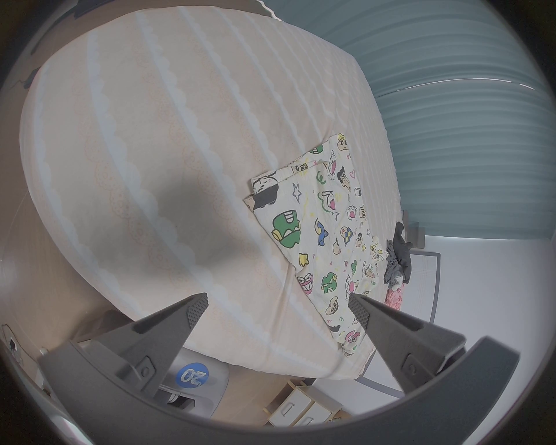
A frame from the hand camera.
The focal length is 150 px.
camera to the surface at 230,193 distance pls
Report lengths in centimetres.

15.9cm or so.

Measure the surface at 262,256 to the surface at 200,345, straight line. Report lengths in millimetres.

I'd say 138mm.

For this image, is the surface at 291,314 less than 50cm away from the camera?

Yes

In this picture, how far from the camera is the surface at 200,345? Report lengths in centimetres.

13.7cm from the camera.

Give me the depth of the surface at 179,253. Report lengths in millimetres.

Approximately 125mm.

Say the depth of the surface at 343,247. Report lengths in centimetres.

It's 33.6cm away.

